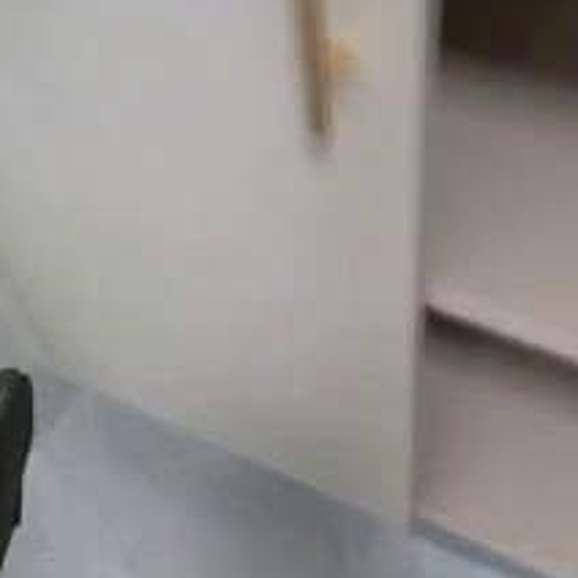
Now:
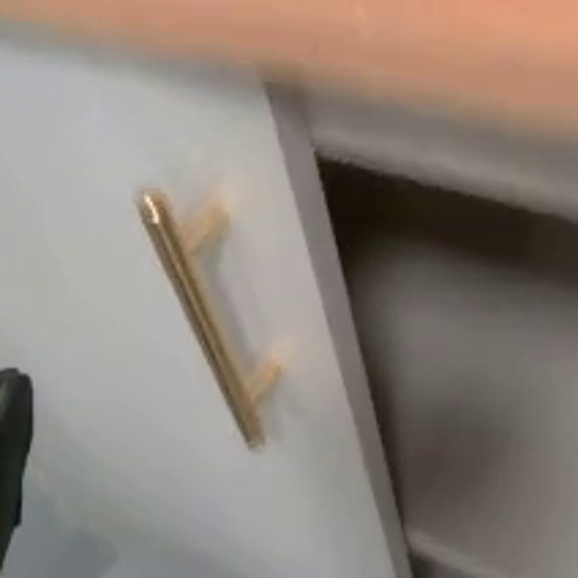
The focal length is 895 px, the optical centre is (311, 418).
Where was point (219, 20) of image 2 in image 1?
out of view
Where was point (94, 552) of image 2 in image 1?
[49, 395]
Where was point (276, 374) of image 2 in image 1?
[336, 69]
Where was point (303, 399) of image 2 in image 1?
[358, 102]
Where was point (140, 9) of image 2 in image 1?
out of view
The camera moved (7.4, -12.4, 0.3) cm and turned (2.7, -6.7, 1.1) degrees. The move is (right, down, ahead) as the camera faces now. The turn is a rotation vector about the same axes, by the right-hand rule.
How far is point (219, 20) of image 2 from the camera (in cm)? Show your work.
Match in image 1: out of view, so can't triangulate
Estimated depth: about 24.5 cm
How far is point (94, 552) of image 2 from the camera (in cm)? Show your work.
Match in image 1: (49, 395)
Lens distortion: small
With the camera's turn undone = (49, 395) rotated by (-2.7, 6.7, -1.1) degrees = (159, 441)
Parallax in y = 441 - 552 = -111 px
Pixels from centre = 441 - 418 = 23 px
Depth = (focal length * move down - pixels from centre * move ahead) / parallax = (895 * (-12.4) - 23 * 0.3) / (-111) = (-11098 - 6.9) / (-111) = -11104.9 / (-111) = 100.0 cm
